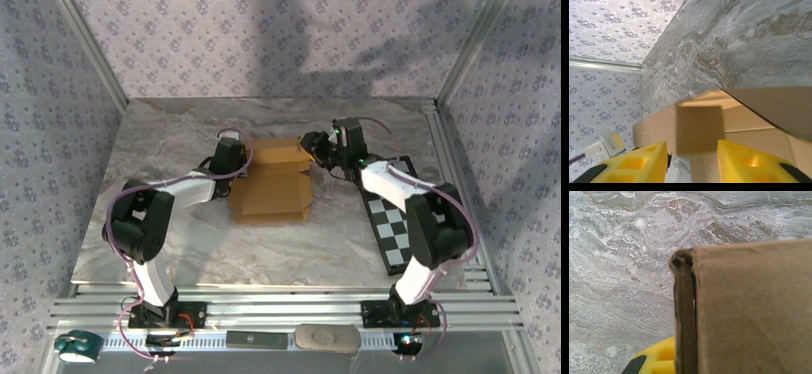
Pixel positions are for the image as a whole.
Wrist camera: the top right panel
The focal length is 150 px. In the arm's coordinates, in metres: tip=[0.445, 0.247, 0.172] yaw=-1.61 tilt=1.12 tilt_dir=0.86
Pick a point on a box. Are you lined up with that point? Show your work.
Box: at (698, 130)
Spot straight below the gripper: (801, 131)
Gap right in the image ≈ -0.010 m
Gap up in the image ≈ 0.010 m
Image right, in the arm's axes = (cos(yaw), sin(yaw)) = (cos(-1.61), sin(-1.61)) = (-0.039, -0.999)
Image up, in the arm's axes = (-sin(yaw), cos(yaw)) = (0.999, -0.039)
Move = gap right × image right + gap up × image up = -0.010 × (-0.039, -0.999) + 0.010 × (0.999, -0.039) = (0.010, 0.010) m
Goal = tip + move = (0.445, 0.247) + (0.010, 0.010) = (0.455, 0.257) m
Length of the move = √(0.010² + 0.010²) = 0.014 m
Lined up (within 0.02 m)? 0.014 < 0.02, so yes
